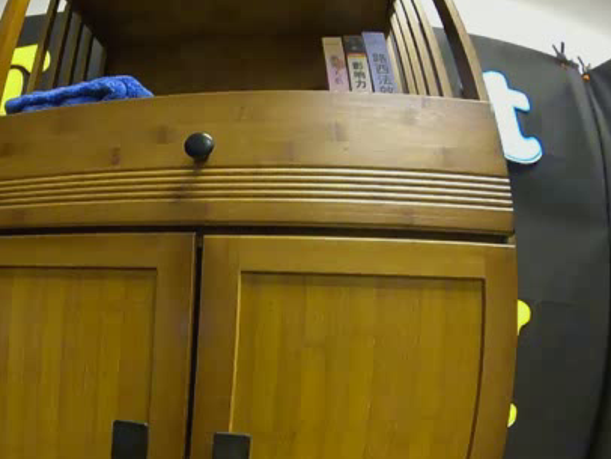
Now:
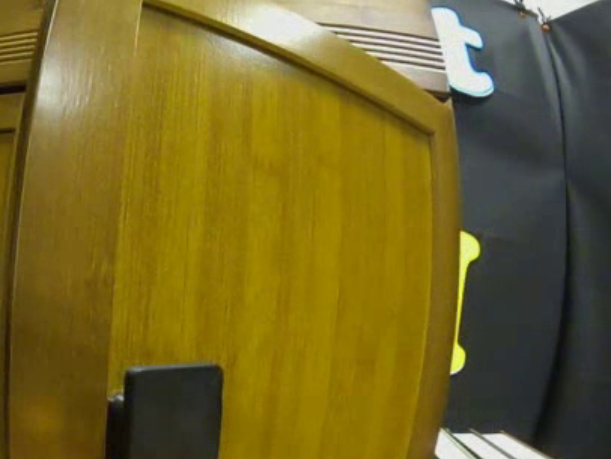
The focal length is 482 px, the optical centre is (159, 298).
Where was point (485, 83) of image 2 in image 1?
[534, 148]
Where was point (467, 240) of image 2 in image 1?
[521, 307]
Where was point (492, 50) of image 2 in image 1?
[539, 111]
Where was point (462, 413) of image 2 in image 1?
out of view
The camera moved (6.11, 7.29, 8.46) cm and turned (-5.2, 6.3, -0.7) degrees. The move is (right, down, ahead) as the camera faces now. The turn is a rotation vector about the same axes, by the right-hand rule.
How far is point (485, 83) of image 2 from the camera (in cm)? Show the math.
Same point in image 1: (534, 148)
Lens distortion: too large to triangulate
Depth by eye ≈ 74.0 cm
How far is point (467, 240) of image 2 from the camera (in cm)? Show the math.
Same point in image 1: (521, 307)
Lens distortion: too large to triangulate
Depth by eye ≈ 79.0 cm
